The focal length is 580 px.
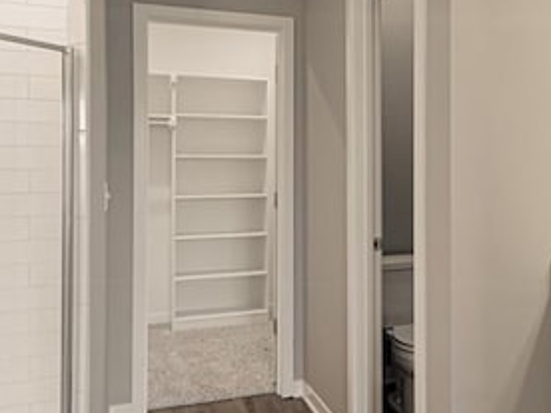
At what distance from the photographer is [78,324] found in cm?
244

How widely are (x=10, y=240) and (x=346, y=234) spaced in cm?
144

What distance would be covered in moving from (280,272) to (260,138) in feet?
6.96

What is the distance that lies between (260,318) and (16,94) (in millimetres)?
3092

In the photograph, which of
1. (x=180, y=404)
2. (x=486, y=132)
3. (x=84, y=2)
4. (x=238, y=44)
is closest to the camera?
(x=486, y=132)

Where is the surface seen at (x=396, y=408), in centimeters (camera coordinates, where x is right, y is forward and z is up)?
(62, 292, -102)

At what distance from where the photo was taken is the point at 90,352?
2.47 meters

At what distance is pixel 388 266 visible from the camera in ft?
10.3

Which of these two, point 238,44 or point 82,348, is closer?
point 82,348

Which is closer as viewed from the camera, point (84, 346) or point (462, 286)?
point (462, 286)

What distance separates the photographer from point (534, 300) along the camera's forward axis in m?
1.73

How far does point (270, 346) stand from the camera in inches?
172

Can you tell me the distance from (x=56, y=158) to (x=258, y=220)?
2875mm

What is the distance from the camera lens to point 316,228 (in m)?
3.10

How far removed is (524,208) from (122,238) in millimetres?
2105

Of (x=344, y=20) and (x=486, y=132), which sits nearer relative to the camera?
(x=486, y=132)

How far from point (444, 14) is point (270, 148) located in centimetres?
340

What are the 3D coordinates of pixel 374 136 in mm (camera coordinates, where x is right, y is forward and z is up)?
(444, 2518, 309)

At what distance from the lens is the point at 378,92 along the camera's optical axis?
2.51 metres

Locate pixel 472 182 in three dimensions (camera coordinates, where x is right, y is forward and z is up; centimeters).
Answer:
(59, 167, 7)

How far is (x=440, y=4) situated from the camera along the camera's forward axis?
169 cm

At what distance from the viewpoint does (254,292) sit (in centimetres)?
516

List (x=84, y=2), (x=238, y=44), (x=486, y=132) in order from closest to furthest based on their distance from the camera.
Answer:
(x=486, y=132), (x=84, y=2), (x=238, y=44)
